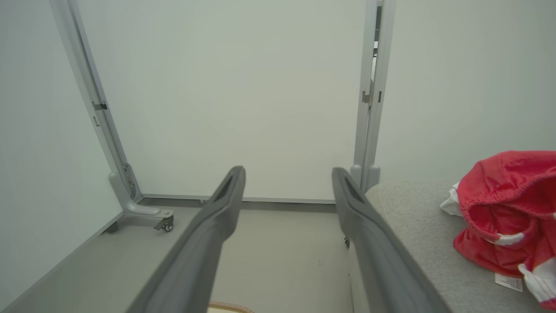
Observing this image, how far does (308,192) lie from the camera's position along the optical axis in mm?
864

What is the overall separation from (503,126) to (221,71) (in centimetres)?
93.8

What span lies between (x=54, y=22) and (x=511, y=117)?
143.0 cm

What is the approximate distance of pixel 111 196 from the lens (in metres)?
0.82

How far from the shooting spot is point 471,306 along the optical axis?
0.730ft

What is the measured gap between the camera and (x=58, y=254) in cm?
63.2

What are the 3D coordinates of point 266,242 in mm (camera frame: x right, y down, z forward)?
(-42, 311, 783)

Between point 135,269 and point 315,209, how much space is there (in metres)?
0.69

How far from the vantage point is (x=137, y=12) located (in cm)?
68.7

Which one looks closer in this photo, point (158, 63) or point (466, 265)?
point (466, 265)

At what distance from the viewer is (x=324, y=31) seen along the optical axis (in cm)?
64.5

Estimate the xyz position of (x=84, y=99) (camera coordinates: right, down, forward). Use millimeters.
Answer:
(-645, -191, 708)

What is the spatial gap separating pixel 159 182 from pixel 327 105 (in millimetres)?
774

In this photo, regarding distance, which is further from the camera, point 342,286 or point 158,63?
point 158,63

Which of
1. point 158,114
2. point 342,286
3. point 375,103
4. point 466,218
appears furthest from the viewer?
point 158,114

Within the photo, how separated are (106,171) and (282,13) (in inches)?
32.36

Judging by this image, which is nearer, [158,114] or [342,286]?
[342,286]

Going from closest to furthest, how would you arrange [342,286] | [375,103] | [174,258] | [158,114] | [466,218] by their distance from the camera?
[174,258]
[466,218]
[342,286]
[375,103]
[158,114]

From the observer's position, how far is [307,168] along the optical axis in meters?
0.82

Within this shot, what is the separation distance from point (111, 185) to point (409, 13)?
1149mm

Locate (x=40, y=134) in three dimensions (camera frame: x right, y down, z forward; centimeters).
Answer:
(-67.0, -6.3, 58.8)

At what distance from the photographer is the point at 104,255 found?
30.83 inches

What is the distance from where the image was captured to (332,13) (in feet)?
2.05
